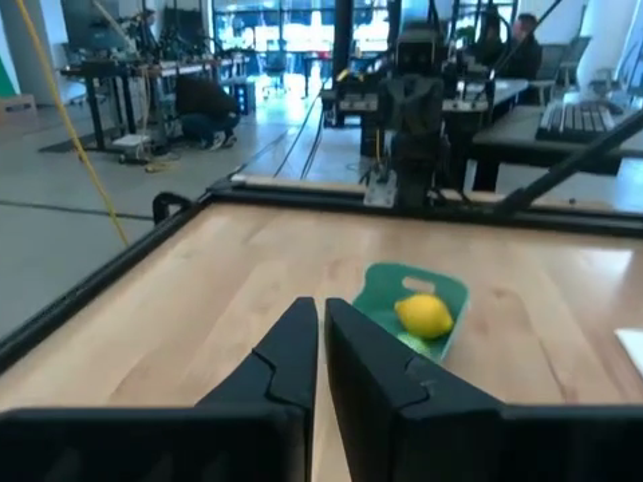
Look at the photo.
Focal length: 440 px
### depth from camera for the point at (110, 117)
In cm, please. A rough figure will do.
448 cm, roughly.

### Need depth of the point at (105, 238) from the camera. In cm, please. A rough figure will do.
250 cm or so.

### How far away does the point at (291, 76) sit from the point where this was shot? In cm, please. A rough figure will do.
I'd say 467 cm.

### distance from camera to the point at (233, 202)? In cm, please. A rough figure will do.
The camera is 78 cm from the point at (233, 202).

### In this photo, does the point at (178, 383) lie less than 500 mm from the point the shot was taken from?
Yes.

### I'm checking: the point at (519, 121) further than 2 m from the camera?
No.

